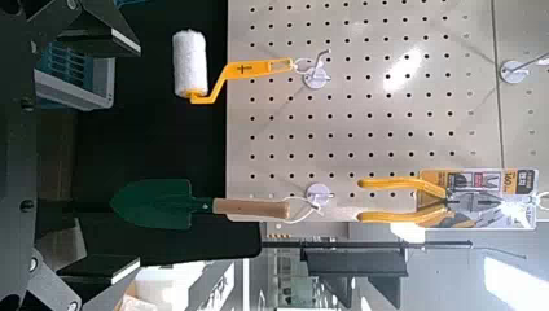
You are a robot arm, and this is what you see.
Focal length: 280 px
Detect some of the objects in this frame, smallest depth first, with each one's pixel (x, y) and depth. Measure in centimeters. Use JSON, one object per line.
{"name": "yellow handled pliers", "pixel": [446, 205], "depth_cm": 31.1}
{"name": "white paint roller", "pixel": [189, 46], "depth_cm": 36.2}
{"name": "white pegboard hook", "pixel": [514, 71], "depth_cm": 39.8}
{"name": "white pegboard hook", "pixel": [317, 196], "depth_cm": 40.2}
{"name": "white pegboard hook", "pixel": [315, 77], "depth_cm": 41.8}

